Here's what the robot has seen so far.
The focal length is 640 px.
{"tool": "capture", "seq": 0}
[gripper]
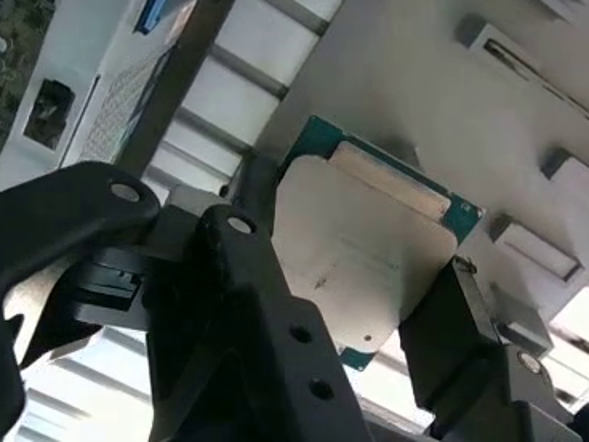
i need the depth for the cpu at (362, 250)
13.9 cm, roughly.
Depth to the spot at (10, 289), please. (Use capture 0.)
Depth: 7.8 cm.
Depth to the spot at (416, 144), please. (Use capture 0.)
I'd estimate 35.4 cm.
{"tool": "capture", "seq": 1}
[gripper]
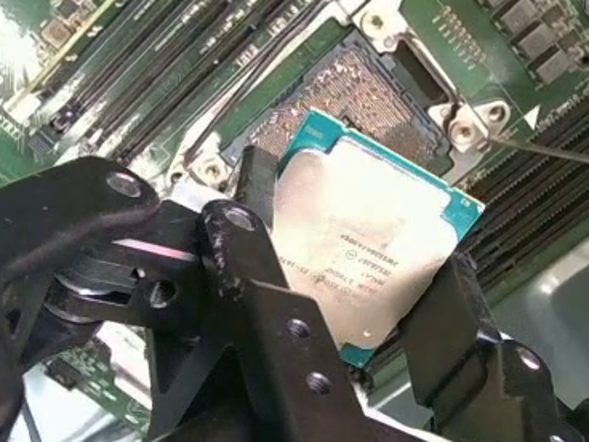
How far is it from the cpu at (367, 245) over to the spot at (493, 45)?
10.2 cm
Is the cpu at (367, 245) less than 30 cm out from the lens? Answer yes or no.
yes
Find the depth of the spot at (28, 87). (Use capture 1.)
Estimated at 18.2 cm.
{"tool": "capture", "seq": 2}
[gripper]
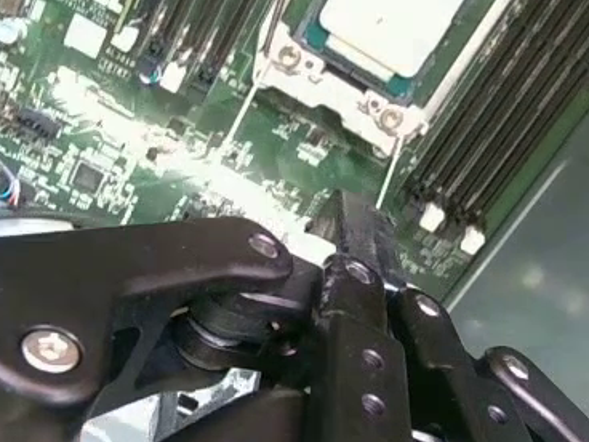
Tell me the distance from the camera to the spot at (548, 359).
20.5 cm.
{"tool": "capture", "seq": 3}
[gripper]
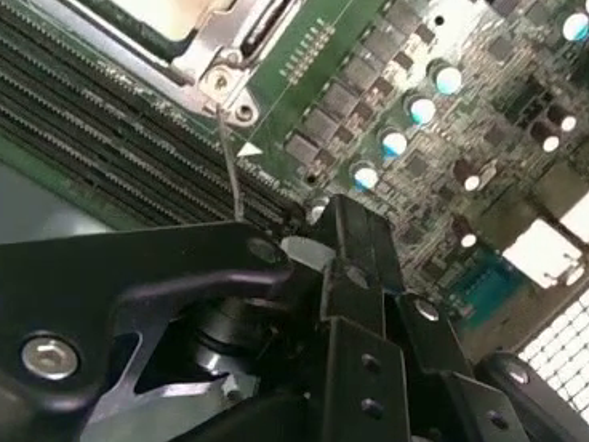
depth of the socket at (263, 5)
19.7 cm from the camera.
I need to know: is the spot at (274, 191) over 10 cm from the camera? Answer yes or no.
yes
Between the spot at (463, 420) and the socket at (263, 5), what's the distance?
About 14.7 cm apart.
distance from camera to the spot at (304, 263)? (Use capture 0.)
That's 14.1 cm.
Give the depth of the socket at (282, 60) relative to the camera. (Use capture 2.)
Around 24.7 cm.
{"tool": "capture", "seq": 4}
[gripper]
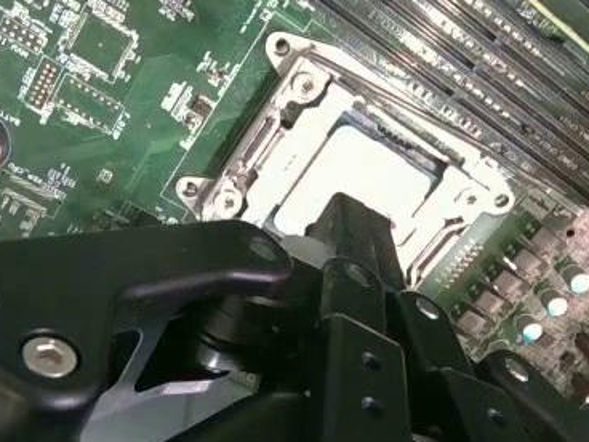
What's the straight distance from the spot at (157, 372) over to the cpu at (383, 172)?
About 12.7 cm apart.
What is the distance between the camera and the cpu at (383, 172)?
I'd estimate 21.3 cm.
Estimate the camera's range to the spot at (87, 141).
21.2 cm.
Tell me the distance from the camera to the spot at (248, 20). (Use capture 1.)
The camera is 19.8 cm from the spot at (248, 20).
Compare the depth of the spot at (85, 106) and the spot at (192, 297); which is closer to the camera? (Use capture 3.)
The spot at (192, 297) is closer.
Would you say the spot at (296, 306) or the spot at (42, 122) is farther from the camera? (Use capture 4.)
The spot at (42, 122), it's more distant.
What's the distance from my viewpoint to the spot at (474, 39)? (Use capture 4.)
It's about 20.1 cm away.
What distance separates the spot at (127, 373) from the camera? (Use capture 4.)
Depth: 9.4 cm.
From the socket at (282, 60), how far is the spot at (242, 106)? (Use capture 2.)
2.6 cm
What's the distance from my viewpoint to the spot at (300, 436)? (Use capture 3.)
Maybe 8.1 cm.
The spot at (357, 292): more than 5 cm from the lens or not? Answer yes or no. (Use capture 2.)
yes
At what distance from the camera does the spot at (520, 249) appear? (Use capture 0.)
36.5 cm.
